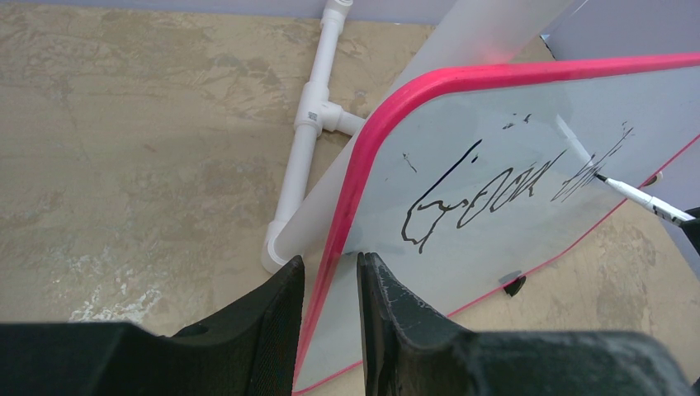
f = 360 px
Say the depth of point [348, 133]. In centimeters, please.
44.4

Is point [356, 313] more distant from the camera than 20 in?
No.

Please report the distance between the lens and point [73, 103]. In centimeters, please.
34.2

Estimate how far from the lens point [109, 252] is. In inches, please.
11.9

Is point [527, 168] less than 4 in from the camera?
No.

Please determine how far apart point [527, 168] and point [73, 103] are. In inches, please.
15.9

